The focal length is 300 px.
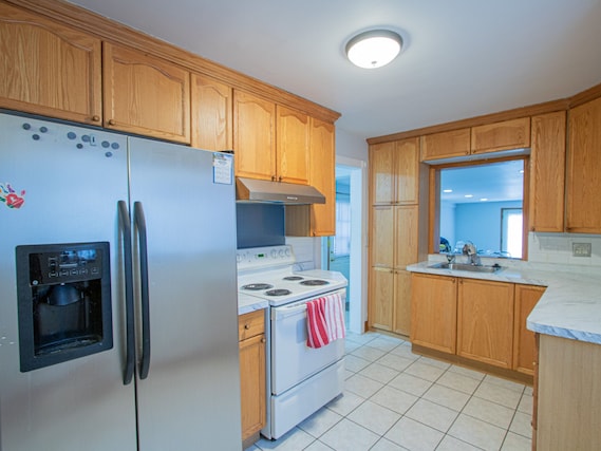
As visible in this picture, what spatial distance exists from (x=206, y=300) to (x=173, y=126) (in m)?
1.04

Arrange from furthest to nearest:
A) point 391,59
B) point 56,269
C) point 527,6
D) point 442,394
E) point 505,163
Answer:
point 505,163
point 442,394
point 391,59
point 527,6
point 56,269

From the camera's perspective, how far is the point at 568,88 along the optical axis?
2310 millimetres

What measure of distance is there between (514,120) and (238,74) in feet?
8.27

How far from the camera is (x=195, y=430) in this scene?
1.51 meters

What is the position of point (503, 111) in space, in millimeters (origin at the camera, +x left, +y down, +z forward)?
(-1892, -1063, 2803)

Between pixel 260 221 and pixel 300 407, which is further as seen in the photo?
pixel 260 221

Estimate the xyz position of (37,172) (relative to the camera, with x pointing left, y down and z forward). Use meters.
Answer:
(0.94, -0.19, 1.09)

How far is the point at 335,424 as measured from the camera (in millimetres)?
2114

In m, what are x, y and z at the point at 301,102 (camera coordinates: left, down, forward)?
(-0.01, -1.02, 2.53)

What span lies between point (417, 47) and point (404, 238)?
2.19 m

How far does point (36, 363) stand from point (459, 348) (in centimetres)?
318

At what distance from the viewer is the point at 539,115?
8.75 ft

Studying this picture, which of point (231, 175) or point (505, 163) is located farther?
point (505, 163)

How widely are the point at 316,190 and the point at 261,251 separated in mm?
699

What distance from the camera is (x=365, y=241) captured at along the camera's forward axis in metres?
3.75

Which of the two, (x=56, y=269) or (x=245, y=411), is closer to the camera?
(x=56, y=269)

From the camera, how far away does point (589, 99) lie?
7.85 feet

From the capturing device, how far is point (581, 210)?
251 centimetres

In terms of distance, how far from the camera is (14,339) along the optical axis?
3.43 feet

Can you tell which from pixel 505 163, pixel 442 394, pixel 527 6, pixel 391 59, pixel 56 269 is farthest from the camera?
pixel 505 163

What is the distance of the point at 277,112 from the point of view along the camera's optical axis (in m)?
2.38

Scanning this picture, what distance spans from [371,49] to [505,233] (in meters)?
2.70
